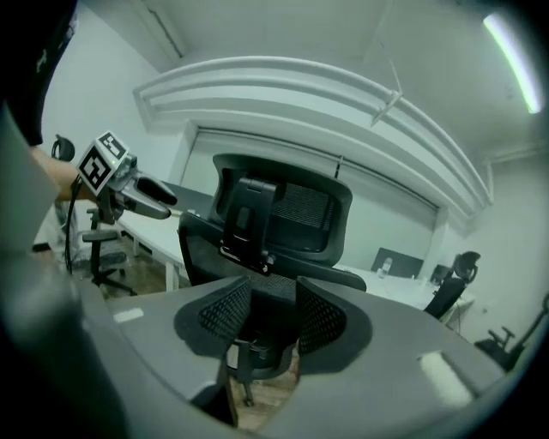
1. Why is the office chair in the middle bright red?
It isn't red; it's black.
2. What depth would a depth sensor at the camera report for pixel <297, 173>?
19.2 centimeters
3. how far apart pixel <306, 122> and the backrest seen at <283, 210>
123.3 centimeters
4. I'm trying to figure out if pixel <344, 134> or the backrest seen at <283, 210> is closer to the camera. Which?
the backrest seen at <283, 210>
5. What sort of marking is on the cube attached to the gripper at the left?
It has black-and-white square marker patterns, like printed fiducial tags.
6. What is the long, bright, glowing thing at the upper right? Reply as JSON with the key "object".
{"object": "ceiling light"}
